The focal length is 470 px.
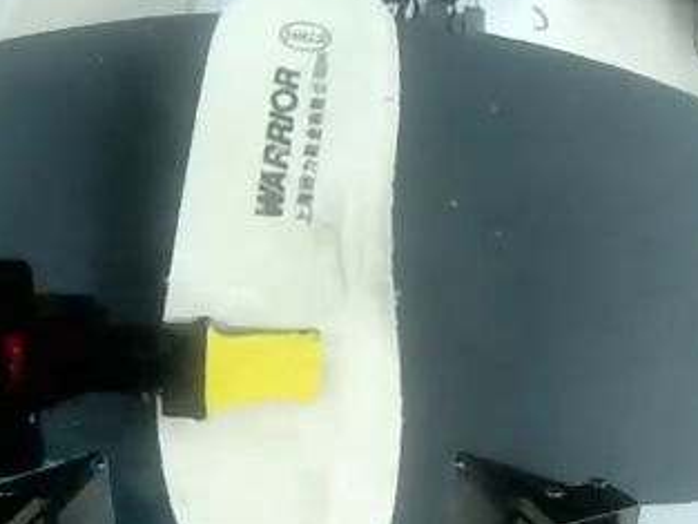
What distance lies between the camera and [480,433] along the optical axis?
1.078 feet

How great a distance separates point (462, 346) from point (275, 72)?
240mm

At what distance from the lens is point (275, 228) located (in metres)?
0.149

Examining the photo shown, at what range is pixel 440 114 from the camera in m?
0.322

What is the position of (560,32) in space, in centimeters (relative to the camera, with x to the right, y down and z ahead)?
(57.5, -60.4, 104.8)

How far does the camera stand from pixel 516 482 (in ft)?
0.271

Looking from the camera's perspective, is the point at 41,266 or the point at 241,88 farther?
the point at 41,266

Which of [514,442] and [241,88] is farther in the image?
[514,442]

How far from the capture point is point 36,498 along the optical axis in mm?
62

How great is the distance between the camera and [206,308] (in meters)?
0.145

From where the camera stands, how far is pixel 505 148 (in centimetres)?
32.3

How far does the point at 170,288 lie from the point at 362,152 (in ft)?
0.252

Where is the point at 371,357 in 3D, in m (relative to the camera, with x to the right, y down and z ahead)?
(0.008, 0.031, 0.153)

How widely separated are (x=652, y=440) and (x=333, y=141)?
0.379 metres

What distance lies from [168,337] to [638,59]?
1.419m

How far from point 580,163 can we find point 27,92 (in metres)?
0.452

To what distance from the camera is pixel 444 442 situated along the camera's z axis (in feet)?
1.077

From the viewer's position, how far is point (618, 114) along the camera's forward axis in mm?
324

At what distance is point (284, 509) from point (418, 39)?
1.031 feet

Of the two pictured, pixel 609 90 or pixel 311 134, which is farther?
pixel 609 90

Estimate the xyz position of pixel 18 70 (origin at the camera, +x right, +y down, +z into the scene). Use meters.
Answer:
(-0.281, -0.179, 0.316)
